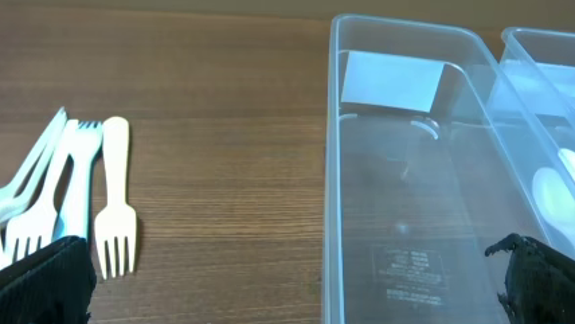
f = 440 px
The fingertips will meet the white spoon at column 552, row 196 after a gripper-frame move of 17.6 cm to the right, 12.0 cm down and 17.3 cm forward.
